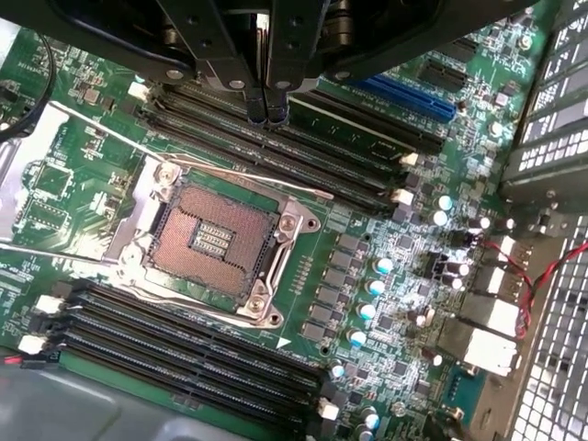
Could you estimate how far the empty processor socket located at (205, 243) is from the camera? 19.8 centimetres
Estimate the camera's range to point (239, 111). 20.3 centimetres
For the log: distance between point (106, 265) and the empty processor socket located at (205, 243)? 5.3 centimetres
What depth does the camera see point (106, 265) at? 19.1 centimetres
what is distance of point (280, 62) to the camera 9.4 centimetres
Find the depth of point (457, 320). 19.9 centimetres
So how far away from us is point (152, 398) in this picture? 18.9 centimetres
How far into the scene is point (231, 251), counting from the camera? 19.7 centimetres
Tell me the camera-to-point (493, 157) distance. 21.5 centimetres
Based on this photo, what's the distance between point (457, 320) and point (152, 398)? 17.0 centimetres
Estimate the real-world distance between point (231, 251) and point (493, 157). 16.4 centimetres
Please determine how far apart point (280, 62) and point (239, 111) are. 11.3 centimetres
